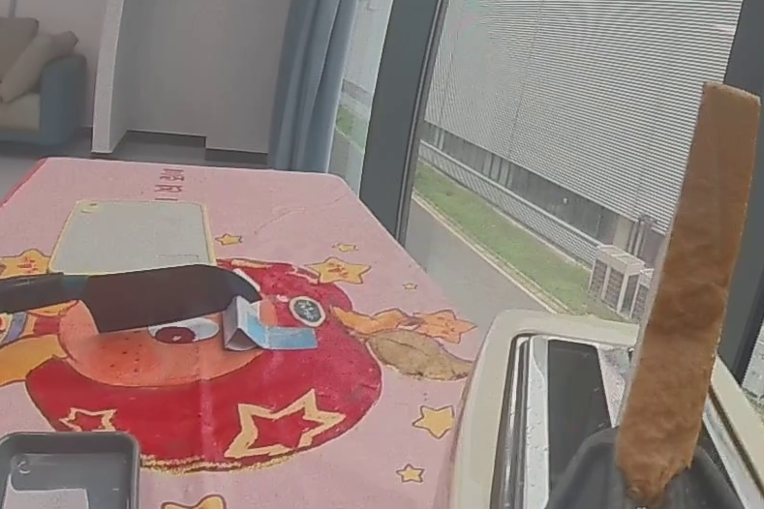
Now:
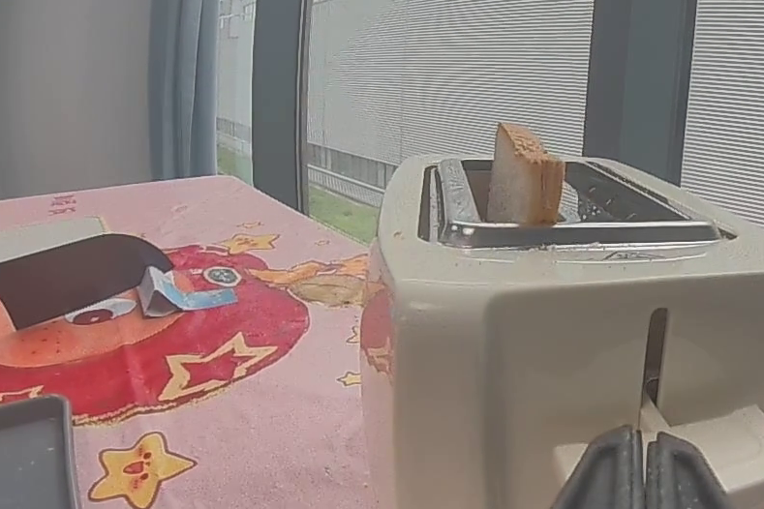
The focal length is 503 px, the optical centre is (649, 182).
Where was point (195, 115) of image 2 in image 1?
[321, 79]
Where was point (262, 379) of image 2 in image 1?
[326, 454]
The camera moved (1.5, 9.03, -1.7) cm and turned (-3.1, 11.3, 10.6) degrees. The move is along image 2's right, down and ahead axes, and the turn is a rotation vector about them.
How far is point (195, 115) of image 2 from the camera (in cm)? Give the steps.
Same point in image 1: (321, 79)
Lens distortion: too large to triangulate
Depth ~ 168.4 cm
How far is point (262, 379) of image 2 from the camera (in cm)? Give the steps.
Same point in image 1: (326, 454)
Lens distortion: too large to triangulate
Depth ~ 27.9 cm
